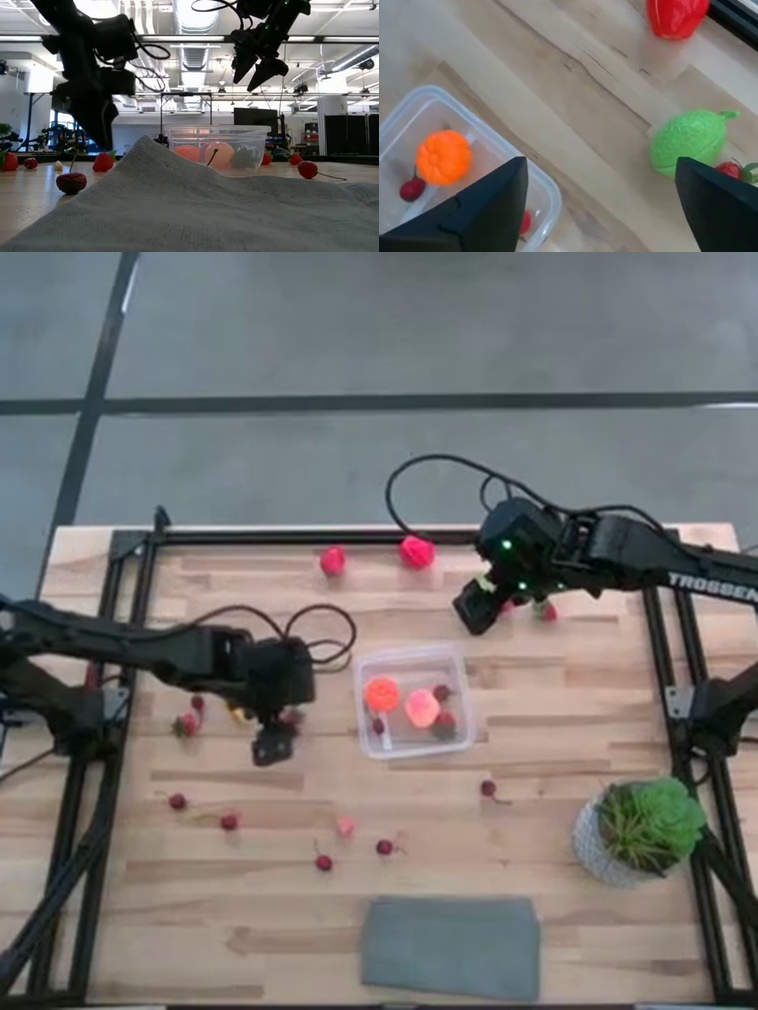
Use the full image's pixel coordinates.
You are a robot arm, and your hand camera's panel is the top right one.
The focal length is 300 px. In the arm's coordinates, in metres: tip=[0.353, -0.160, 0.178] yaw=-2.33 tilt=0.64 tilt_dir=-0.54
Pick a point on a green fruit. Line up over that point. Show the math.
Green fruit: at (686, 141)
Spot straight below the gripper: (623, 189)
Offset right in the image ≈ 0.053 m
Offset up in the image ≈ 0.038 m
Image right, in the arm's axes = (cos(yaw), sin(yaw)) = (cos(-2.33), sin(-2.33)) = (-0.688, -0.725)
Image up, in the arm's axes = (-sin(yaw), cos(yaw)) = (0.725, -0.688)
Move = offset right × image right + offset up × image up = 0.053 × (-0.688, -0.725) + 0.038 × (0.725, -0.688) = (-0.009, -0.065) m
Goal = tip + move = (0.353, -0.160) + (-0.009, -0.065) = (0.344, -0.225) m
Distance to move = √((-0.009)² + (-0.065)²) = 0.066 m
Lined up already (within 0.02 m)? 0.066 ≥ 0.02, so no
